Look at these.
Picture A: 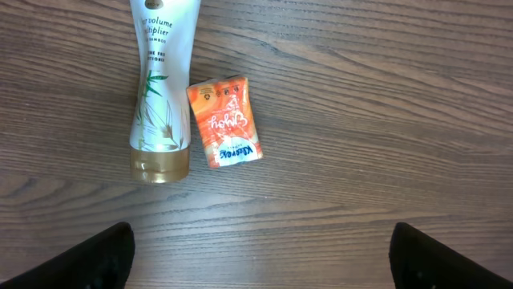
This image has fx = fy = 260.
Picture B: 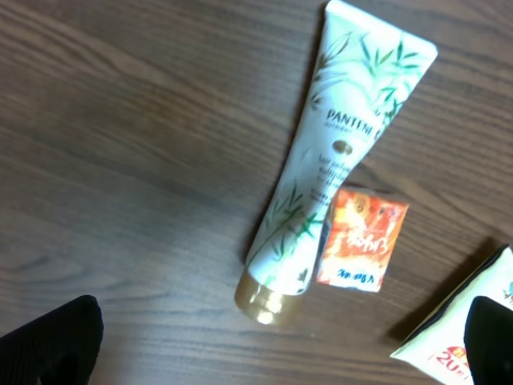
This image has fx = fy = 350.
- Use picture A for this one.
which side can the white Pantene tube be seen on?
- Left
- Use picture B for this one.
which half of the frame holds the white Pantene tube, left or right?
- Right
